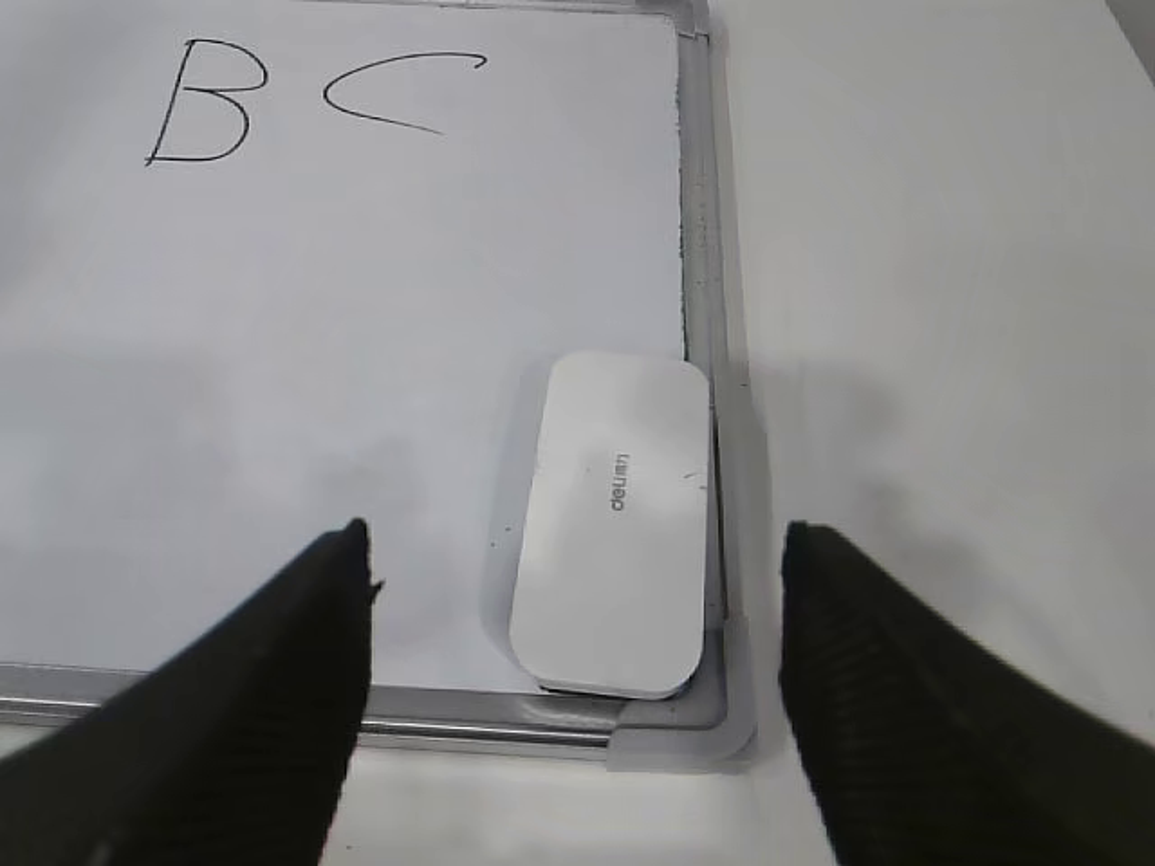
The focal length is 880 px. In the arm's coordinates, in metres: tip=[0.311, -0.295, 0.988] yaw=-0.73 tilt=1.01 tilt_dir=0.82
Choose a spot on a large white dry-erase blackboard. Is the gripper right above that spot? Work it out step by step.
Large white dry-erase blackboard: at (708, 271)
Going straight down, the gripper lands at: (551, 815)
Gap right in the image: about 0.076 m
Gap up in the image: about 0.234 m
Image right, in the arm's axes = (cos(yaw), sin(yaw)) = (cos(-0.73), sin(-0.73)) = (0.745, -0.667)
Image up, in the arm's axes = (-sin(yaw), cos(yaw)) = (0.667, 0.745)
Move = gap right * image right + gap up * image up = 0.076 * (0.745, -0.667) + 0.234 * (0.667, 0.745) = (0.213, 0.124) m
Goal = tip + move = (0.311, -0.295) + (0.213, 0.124) = (0.524, -0.171) m
Distance to move = sqrt(0.213^2 + 0.124^2) = 0.246 m
Lined up (within 0.02 m)? 0.246 >= 0.02, so no
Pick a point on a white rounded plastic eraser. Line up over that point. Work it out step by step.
White rounded plastic eraser: at (612, 524)
Going straight down, the gripper lands at: (551, 815)
Gap right in the image: about 0.020 m
Gap up in the image: about 0.082 m
Image right, in the arm's axes = (cos(yaw), sin(yaw)) = (cos(-0.73), sin(-0.73)) = (0.745, -0.667)
Image up, in the arm's axes = (-sin(yaw), cos(yaw)) = (0.667, 0.745)
Move = gap right * image right + gap up * image up = 0.020 * (0.745, -0.667) + 0.082 * (0.667, 0.745) = (0.070, 0.048) m
Goal = tip + move = (0.311, -0.295) + (0.070, 0.048) = (0.381, -0.247) m
Distance to move = sqrt(0.070^2 + 0.048^2) = 0.085 m
Lined up to begin with (within 0.02 m)? 0.085 >= 0.02, so no
